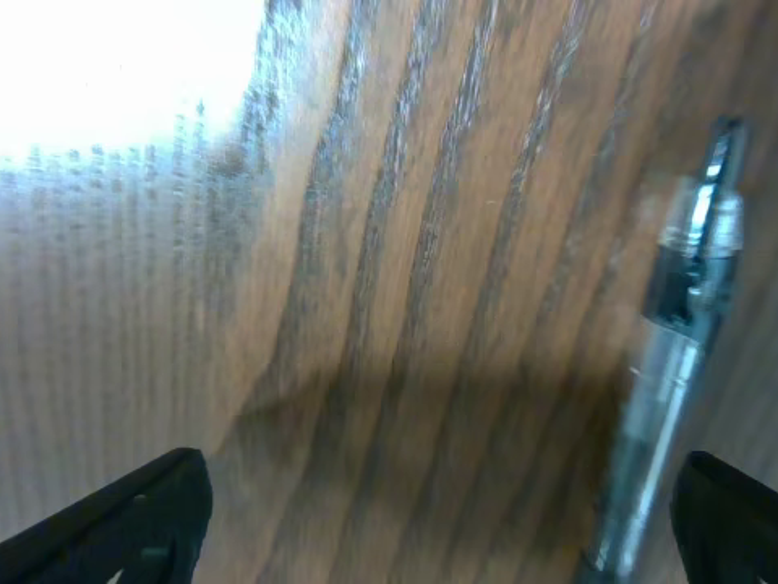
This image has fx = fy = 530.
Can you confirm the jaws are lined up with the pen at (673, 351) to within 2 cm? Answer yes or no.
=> no
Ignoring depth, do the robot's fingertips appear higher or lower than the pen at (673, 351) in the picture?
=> In the picture, the robot's fingertips appear lower than the pen at (673, 351).
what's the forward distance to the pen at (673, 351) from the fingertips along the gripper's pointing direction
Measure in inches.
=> The approach depth from the fingertips to the pen at (673, 351) is about 0.5 in.
